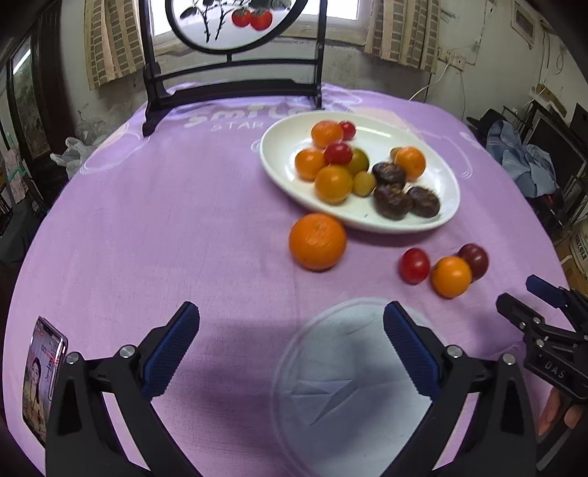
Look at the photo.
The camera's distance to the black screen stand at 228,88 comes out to 0.368m.
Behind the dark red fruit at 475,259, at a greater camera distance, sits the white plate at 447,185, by 0.074m.
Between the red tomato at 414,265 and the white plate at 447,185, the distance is 0.153m.
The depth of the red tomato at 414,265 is 0.169m.
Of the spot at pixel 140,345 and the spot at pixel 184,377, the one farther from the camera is the spot at pixel 184,377.
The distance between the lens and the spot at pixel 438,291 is 0.167m.
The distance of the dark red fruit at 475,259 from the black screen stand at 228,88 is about 0.491m.
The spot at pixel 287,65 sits 0.792m from the camera.
